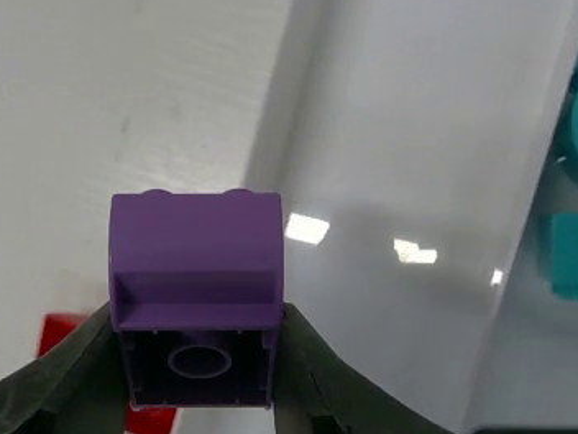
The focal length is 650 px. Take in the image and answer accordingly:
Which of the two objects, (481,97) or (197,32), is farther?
(197,32)

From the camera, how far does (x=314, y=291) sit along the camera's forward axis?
0.732 ft

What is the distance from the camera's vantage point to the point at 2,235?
10.03 inches

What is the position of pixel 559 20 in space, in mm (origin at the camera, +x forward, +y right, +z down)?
(208, 83, -60)

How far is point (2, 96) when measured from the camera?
10.10 inches

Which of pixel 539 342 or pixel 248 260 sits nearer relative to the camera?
pixel 248 260

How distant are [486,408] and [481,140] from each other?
85 mm

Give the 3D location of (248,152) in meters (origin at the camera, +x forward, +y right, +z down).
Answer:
(0.232, -0.015, -0.023)

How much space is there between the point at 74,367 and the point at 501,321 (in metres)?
0.149

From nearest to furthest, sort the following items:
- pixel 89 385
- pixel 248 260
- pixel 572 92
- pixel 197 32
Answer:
pixel 89 385, pixel 248 260, pixel 572 92, pixel 197 32

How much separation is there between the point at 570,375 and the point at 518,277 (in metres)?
0.034

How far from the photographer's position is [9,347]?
25.3 centimetres

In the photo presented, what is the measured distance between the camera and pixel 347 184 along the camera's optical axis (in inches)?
8.73

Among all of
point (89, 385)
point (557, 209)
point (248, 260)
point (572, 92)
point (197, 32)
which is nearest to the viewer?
point (89, 385)

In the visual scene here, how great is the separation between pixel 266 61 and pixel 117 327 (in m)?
0.138

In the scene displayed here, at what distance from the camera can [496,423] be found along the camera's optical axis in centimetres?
20.8

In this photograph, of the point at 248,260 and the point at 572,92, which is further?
the point at 572,92

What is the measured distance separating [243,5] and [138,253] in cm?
14.3

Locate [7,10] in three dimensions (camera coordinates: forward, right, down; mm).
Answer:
(257, -116, -85)

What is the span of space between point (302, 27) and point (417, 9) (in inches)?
1.50

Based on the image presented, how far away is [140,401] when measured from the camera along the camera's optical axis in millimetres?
139

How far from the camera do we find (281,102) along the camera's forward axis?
22.5cm

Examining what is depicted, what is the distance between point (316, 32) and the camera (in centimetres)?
22.2
